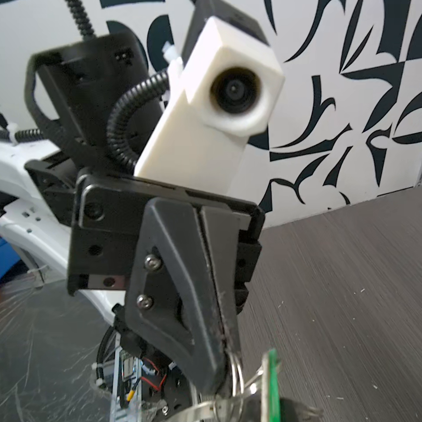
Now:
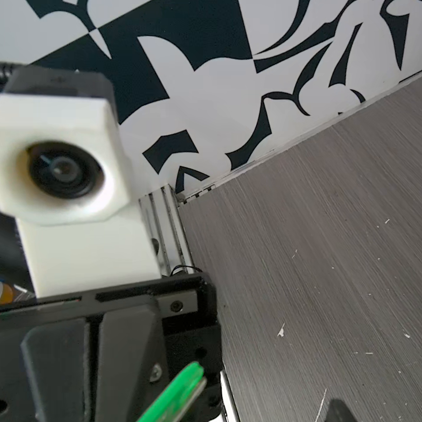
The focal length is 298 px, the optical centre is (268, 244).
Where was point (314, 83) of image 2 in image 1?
[312, 180]
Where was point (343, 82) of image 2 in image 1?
[334, 184]
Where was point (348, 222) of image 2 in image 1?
[330, 286]
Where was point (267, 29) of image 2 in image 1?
[283, 133]
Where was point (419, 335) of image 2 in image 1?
[385, 387]
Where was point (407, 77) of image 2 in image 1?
[384, 193]
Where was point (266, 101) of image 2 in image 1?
[272, 183]
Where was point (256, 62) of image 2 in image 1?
[271, 153]
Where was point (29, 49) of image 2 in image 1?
hidden
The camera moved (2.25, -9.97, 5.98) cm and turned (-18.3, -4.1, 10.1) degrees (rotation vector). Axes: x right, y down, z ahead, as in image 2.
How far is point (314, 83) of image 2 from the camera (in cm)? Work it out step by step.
In image 1: (312, 180)
Lens distortion: small, but non-square pixels can throw off triangulation
Estimated depth ~ 61.9 cm
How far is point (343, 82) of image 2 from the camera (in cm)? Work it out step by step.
In image 1: (334, 184)
Lens distortion: small, but non-square pixels can throw off triangulation
Estimated depth ~ 64.5 cm
